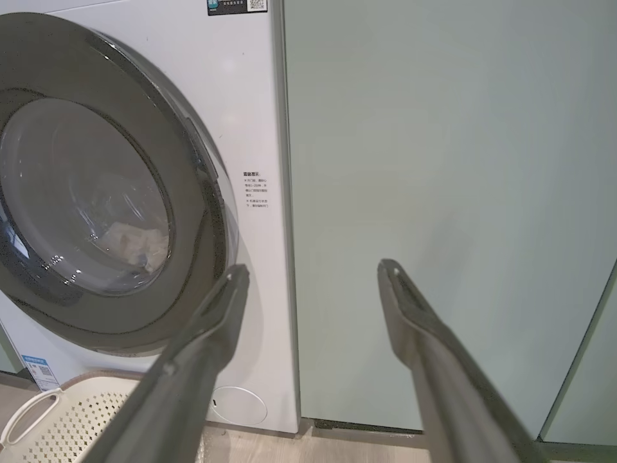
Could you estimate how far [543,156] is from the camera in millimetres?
339

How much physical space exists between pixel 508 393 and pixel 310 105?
20.72 inches

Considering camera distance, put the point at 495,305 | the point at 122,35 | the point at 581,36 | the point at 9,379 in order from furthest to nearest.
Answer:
the point at 9,379 > the point at 495,305 > the point at 122,35 > the point at 581,36

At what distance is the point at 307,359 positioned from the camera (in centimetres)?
50.8

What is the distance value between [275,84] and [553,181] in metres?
0.333

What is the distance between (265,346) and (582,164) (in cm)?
49.0

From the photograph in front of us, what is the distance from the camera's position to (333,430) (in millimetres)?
625

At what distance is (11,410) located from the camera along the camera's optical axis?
698mm

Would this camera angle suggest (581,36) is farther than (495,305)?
No

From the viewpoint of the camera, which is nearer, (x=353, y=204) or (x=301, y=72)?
(x=301, y=72)

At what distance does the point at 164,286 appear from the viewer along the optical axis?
0.460 m

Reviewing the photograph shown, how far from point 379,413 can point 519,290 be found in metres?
0.314

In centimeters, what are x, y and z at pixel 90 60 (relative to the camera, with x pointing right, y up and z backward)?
(-24.5, 19.3, -34.8)

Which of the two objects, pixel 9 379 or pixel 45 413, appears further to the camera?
pixel 9 379

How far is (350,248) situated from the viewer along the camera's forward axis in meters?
0.415

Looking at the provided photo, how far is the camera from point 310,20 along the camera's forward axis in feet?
1.038

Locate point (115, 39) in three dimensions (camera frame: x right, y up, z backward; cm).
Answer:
(-22.3, 22.2, -35.7)

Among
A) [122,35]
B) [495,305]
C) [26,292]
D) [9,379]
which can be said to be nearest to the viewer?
[122,35]

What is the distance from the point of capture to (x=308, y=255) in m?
0.429

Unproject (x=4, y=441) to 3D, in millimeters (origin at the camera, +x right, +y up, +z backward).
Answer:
(-468, -322, -458)

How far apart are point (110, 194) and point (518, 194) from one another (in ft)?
1.786

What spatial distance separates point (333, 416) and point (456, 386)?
0.576 meters

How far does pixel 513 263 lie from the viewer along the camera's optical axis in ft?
1.292
